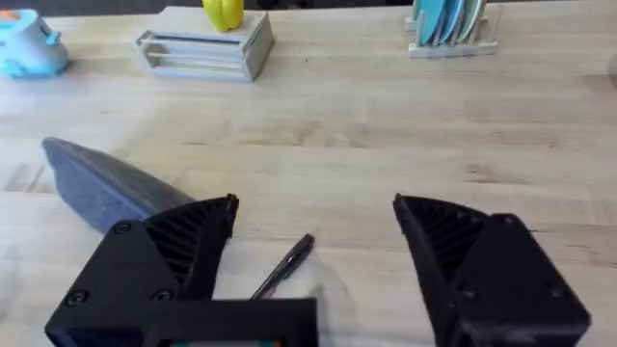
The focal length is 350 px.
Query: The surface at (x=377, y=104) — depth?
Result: I'd estimate 0.494 metres.
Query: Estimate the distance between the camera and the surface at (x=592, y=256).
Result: It's 0.352 metres away.
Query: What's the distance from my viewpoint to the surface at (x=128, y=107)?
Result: 0.542 metres.
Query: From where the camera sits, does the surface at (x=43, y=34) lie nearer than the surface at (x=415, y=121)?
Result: No.
